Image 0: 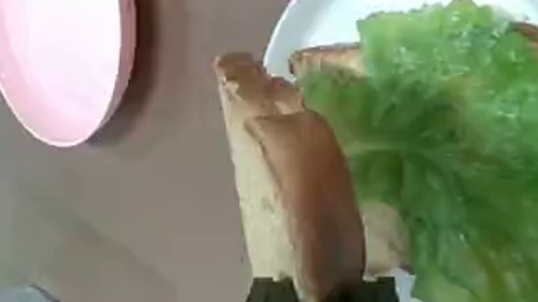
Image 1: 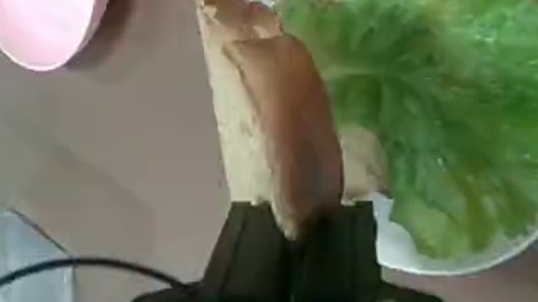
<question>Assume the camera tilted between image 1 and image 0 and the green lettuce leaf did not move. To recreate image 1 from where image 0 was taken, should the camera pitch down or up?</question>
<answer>down</answer>
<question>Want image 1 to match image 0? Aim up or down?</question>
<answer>up</answer>
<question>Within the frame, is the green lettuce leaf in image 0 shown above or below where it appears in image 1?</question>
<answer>below</answer>
